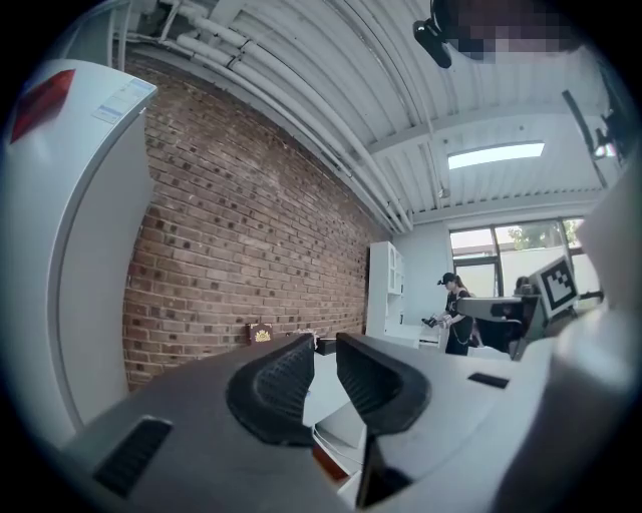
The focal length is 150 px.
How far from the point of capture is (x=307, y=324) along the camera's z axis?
115.2cm

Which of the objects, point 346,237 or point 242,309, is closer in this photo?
point 242,309

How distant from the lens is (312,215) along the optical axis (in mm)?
1317

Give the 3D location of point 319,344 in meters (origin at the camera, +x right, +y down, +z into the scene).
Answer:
(-0.026, 0.630, 0.992)

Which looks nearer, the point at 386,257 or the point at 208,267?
the point at 208,267

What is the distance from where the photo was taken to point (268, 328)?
848mm

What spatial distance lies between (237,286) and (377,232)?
2.260 meters

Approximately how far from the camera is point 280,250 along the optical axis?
104.1 cm

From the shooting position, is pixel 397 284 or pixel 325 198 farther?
pixel 397 284

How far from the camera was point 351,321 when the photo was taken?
5.314 feet

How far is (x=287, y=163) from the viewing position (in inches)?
44.94

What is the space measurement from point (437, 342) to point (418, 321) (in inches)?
39.24

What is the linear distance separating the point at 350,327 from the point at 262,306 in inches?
43.36

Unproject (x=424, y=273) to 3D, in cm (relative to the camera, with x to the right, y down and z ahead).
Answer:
(190.2, 31.3, 251.1)

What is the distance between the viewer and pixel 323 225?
141.3 cm

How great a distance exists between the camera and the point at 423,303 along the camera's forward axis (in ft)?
7.800

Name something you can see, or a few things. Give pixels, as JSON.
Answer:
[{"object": "long white ceiling light panel", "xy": [497, 155]}]

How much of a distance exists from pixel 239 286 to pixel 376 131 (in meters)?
2.022
